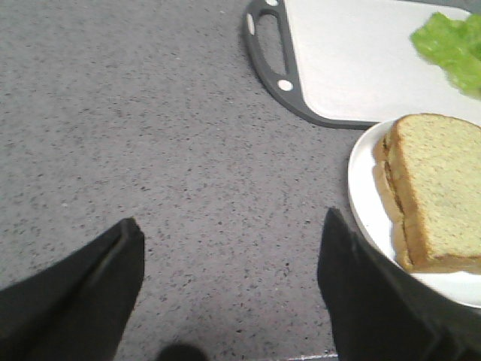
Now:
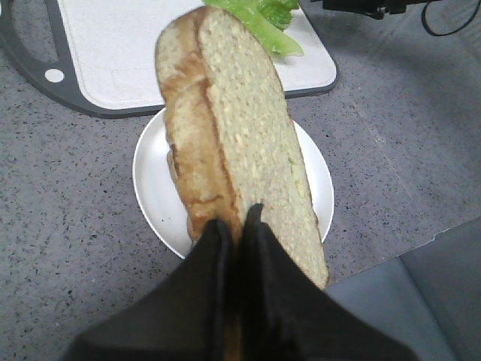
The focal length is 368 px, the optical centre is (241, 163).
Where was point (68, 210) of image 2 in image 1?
[288, 195]
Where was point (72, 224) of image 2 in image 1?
[291, 207]
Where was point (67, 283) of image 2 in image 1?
[285, 255]
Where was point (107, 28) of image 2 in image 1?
[326, 53]
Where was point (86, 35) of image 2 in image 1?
[310, 57]
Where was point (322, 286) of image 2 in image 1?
out of view
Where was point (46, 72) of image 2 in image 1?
[279, 82]
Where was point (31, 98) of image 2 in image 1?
[264, 100]
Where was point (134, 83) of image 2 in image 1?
[348, 100]
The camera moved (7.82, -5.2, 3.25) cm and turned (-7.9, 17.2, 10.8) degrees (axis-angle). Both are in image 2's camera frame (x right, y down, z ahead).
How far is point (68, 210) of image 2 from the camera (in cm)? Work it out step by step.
Match in image 1: (288, 195)
Lens distortion: small
With the camera's turn undone = (288, 195) rotated by (7.9, -17.2, -10.8) degrees = (178, 145)
Disparity in x = 178 - 68 = 110 px
Pixels from centre = 178 - 241 = -63 px
Depth = (focal length * move right - pixels from centre * move ahead) / disparity = (368 * 7.82 - (-63) * 3.25) / 110 = (2877.76 - (-204.75)) / 110 = 3082.51 / 110 = 28.0 cm
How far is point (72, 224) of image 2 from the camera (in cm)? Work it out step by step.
Match in image 1: (291, 207)
Lens distortion: small
With the camera's turn undone = (291, 207) rotated by (7.9, -17.2, -10.8) degrees = (183, 156)
Disparity in x = 183 - 72 = 111 px
Pixels from centre = 183 - 241 = -58 px
Depth = (focal length * move right - pixels from centre * move ahead) / disparity = (368 * 7.82 - (-58) * 3.25) / 111 = (2877.76 - (-188.5)) / 111 = 3066.26 / 111 = 27.6 cm
